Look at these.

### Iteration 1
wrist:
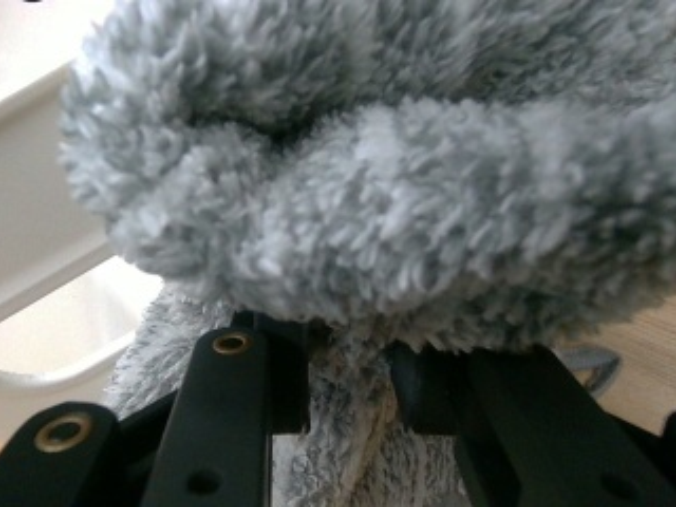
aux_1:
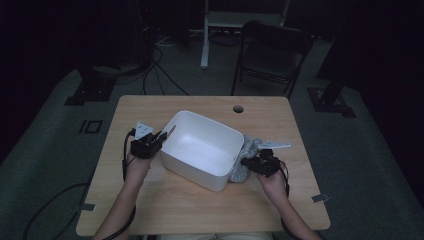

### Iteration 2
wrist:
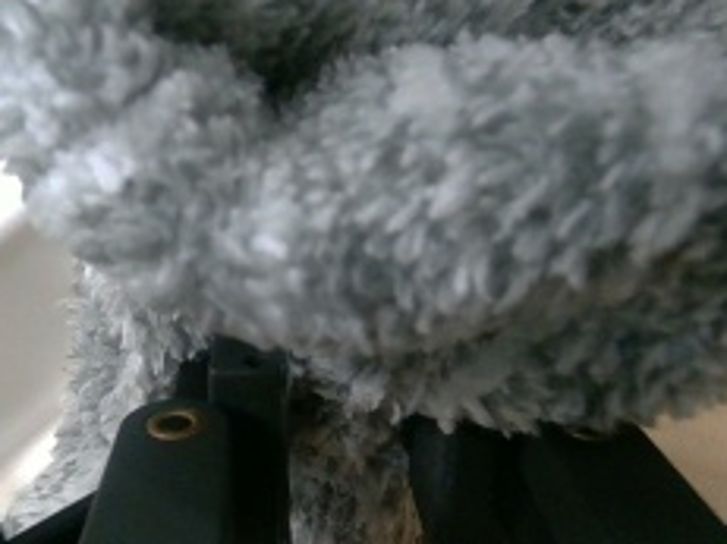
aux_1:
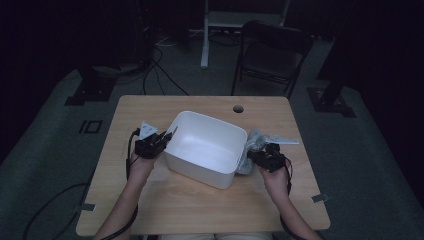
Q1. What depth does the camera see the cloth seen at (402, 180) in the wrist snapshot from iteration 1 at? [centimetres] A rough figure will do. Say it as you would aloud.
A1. Six centimetres

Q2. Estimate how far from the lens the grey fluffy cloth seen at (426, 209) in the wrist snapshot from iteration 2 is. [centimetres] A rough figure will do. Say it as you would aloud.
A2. Six centimetres

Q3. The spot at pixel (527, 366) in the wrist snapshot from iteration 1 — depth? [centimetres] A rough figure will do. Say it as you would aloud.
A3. Seven centimetres

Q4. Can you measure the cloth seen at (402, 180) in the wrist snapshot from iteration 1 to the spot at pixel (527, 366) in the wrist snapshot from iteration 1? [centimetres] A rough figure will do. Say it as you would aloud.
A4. Three centimetres

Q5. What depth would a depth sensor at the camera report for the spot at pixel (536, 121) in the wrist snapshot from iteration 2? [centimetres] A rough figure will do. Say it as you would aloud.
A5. Six centimetres

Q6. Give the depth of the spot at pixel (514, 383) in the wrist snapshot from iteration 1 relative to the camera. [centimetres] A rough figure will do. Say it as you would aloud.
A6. Six centimetres

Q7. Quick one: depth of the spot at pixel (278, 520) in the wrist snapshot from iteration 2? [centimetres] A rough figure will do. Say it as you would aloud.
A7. Eight centimetres

